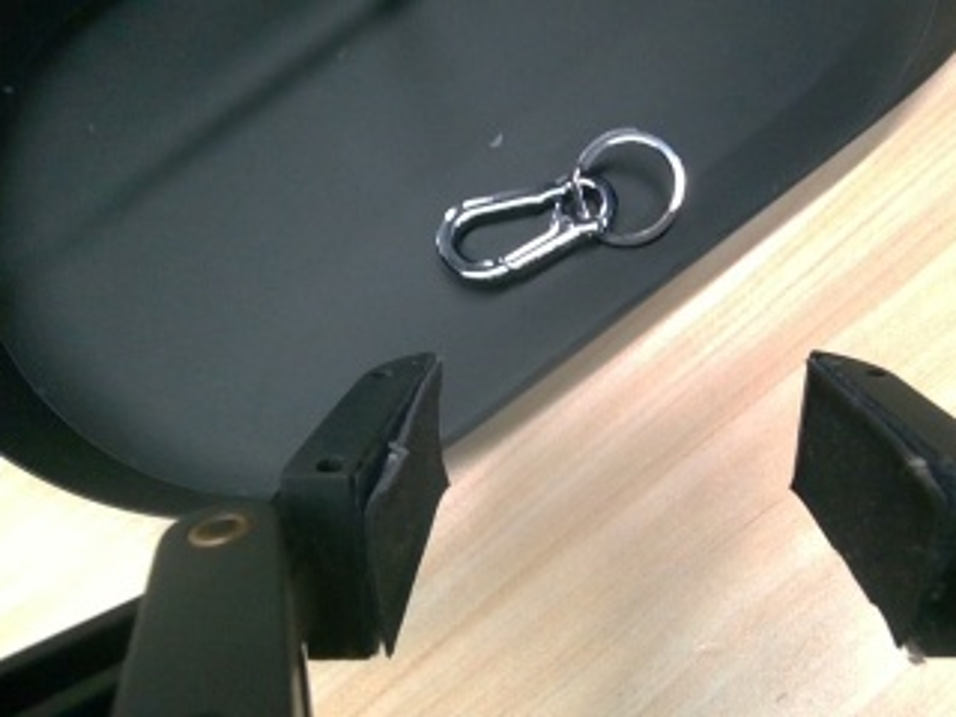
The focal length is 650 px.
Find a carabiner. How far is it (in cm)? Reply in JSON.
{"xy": [500, 207], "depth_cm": 17.4}
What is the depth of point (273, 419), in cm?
16.6
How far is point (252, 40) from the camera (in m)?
0.172
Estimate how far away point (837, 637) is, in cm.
17.5
